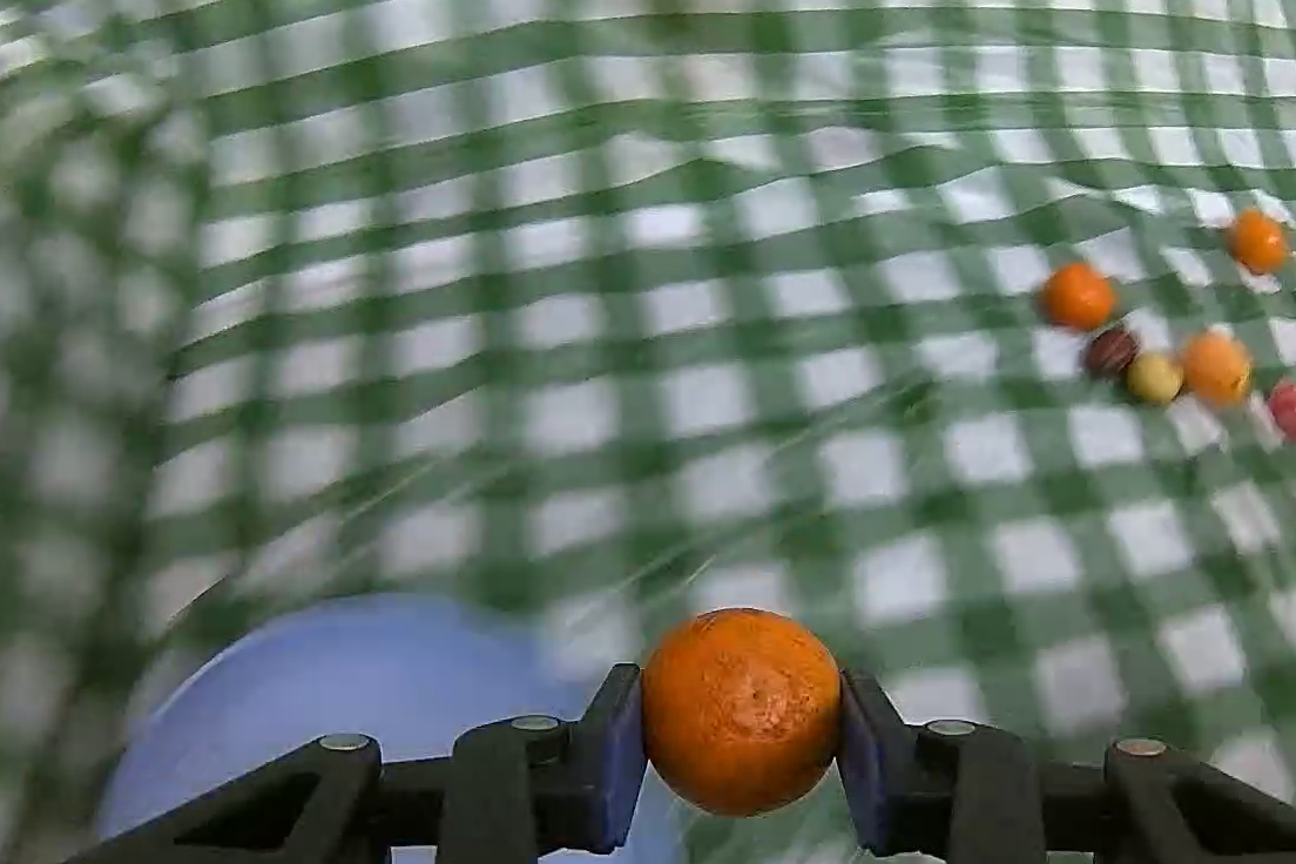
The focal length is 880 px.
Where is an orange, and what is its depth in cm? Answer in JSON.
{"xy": [740, 710], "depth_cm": 13.2}
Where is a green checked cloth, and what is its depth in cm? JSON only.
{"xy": [654, 160], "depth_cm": 47.6}
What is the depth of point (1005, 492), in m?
0.369
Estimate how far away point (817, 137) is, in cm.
49.8
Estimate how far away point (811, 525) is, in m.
0.352
